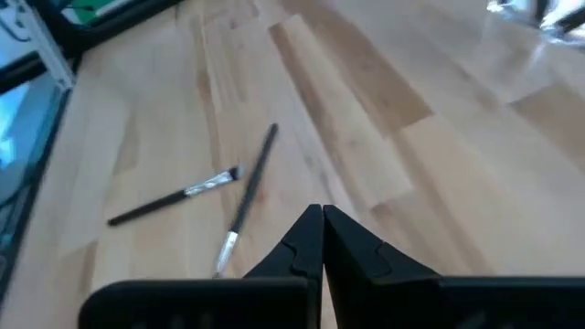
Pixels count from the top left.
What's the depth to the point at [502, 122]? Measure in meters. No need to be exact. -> 0.20
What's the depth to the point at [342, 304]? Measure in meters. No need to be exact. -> 0.08
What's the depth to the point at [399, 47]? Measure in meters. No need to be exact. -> 0.28
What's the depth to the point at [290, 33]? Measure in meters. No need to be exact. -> 0.35
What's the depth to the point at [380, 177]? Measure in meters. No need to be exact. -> 0.21
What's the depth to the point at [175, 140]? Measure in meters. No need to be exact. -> 0.31
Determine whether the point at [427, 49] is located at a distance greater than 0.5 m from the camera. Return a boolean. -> False
